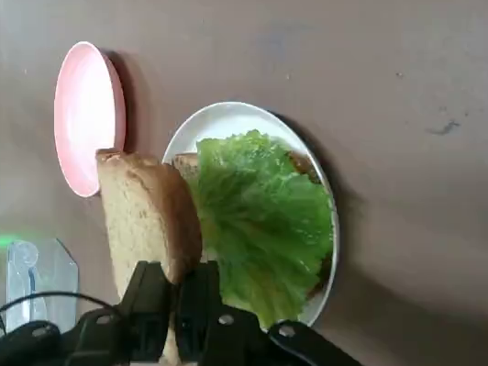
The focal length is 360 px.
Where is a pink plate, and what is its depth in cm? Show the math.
Location: (90, 110)
Edge pixels: (89, 43), (89, 195)
Size in pixels = 195 − 43 = 152 px
Actual size ≈ 19.0 cm
Depth = focal length × actual size ÷ size in pixels = 360 × 19.0 ÷ 152 = 45.0 cm
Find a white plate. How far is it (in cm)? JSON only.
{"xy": [222, 119], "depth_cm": 28.2}
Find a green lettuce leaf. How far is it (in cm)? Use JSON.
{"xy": [265, 217], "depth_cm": 21.8}
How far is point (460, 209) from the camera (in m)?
0.173
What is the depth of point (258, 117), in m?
0.253
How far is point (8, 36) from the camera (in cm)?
83.8
